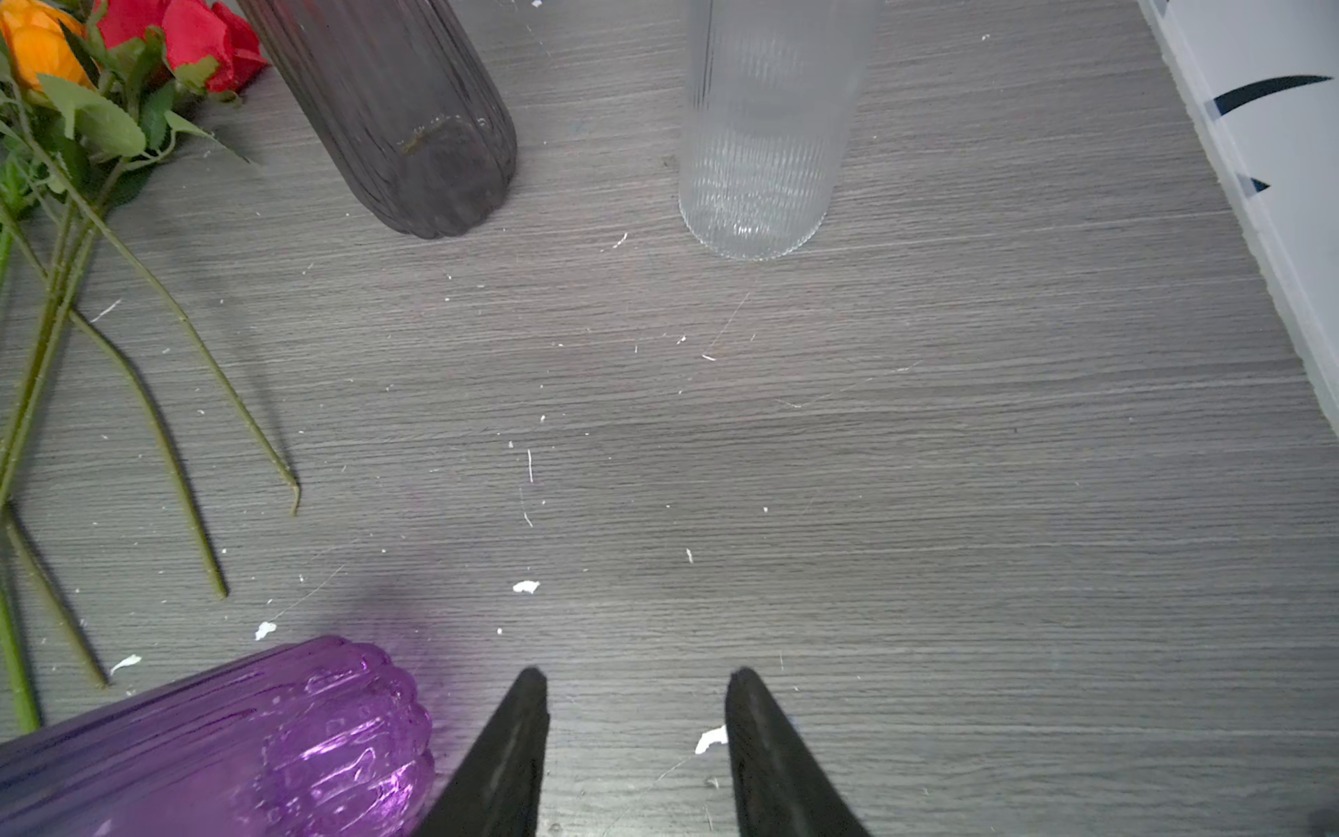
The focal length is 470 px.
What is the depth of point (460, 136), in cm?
25.0
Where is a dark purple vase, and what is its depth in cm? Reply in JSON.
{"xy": [383, 71], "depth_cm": 21.1}
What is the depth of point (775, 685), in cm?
20.5
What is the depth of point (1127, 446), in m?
0.216
